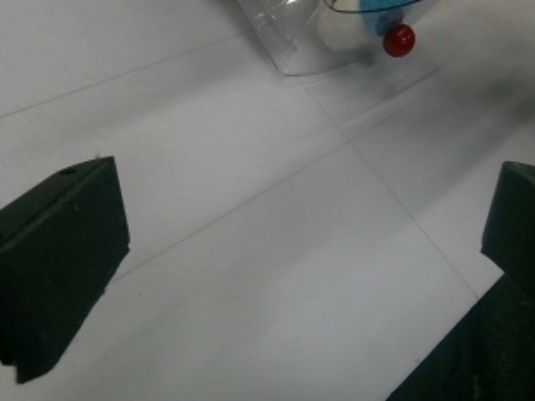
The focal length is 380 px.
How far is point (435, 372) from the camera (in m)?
0.171
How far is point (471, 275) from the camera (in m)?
0.196
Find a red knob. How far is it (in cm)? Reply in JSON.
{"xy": [398, 42], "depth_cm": 20.1}
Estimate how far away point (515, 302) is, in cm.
19.3
